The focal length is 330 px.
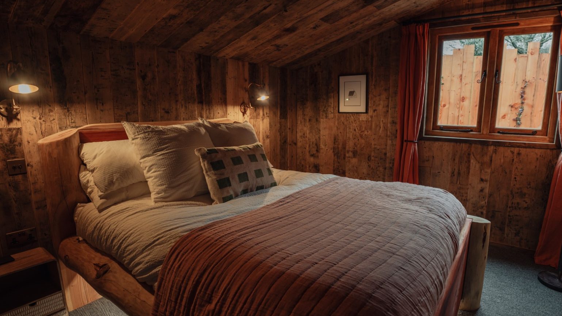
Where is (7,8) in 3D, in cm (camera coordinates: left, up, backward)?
(142, 78, -172)

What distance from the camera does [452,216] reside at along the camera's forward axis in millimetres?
1817

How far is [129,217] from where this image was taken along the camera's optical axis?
1693 mm

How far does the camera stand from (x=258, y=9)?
8.07 ft

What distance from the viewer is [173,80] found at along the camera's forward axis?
2749 mm

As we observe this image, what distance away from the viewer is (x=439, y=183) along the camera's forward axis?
3351 millimetres

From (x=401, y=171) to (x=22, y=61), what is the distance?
3222 mm

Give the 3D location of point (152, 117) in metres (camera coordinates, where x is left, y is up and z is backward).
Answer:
(1.02, 0.32, -2.62)

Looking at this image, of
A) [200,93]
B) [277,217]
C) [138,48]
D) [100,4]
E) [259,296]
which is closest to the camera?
[259,296]

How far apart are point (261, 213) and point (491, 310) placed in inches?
66.8

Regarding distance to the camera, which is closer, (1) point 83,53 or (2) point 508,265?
(1) point 83,53

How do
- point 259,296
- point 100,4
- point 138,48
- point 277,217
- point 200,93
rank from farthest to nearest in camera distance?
point 200,93, point 138,48, point 100,4, point 277,217, point 259,296

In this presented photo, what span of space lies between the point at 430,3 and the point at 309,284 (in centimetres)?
297

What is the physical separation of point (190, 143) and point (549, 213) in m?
2.94

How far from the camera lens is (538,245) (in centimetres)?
281

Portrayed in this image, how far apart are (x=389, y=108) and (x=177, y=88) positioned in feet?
7.12

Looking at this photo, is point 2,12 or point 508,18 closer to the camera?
point 2,12

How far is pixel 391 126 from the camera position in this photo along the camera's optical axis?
140 inches

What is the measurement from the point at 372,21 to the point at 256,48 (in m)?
1.13

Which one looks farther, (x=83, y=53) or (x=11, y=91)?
(x=83, y=53)

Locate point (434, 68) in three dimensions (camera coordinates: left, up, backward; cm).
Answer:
(-152, 89, -330)

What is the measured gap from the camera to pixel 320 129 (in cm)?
406

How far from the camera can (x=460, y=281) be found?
190cm
